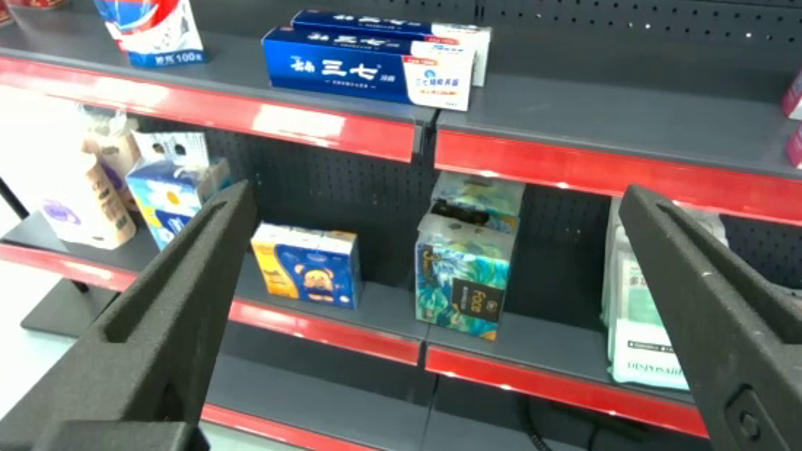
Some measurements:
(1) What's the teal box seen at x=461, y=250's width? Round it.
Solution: 13cm
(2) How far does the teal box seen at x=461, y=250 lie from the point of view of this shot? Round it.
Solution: 65cm
